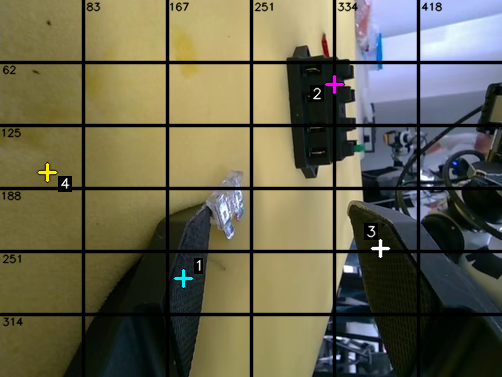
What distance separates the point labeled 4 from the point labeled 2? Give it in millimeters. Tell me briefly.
It's about 159mm.
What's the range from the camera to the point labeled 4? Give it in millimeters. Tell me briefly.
I'd say 55mm.
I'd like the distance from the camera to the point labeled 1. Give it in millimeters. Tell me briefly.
65mm from the camera.
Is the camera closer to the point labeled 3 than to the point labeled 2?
yes
